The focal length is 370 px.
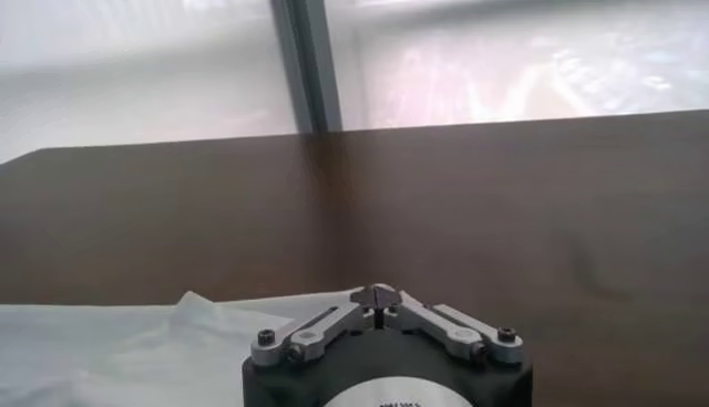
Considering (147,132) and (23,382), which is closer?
(23,382)

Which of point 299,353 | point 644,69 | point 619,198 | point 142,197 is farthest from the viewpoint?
point 644,69

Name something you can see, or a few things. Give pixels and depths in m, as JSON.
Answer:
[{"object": "shirt", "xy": [111, 344], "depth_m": 0.262}]

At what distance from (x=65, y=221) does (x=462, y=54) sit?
0.680 metres

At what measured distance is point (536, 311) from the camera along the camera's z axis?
24.4 cm

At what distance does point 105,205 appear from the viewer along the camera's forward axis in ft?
1.650

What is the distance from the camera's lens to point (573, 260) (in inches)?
11.13

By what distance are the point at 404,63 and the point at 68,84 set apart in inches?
29.54

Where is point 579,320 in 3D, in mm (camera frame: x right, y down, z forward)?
(144, 71, 234)

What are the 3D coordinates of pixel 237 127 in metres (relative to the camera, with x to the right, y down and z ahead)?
(-0.266, -0.184, 0.809)

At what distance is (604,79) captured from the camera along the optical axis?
0.633 metres

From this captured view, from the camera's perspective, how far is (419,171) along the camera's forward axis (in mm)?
454

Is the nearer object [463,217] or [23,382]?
[23,382]

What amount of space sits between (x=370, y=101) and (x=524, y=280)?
556mm

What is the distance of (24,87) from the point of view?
82.8cm

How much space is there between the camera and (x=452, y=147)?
0.507 m

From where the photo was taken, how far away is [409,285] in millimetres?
284

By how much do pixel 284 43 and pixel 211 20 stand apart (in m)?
0.151
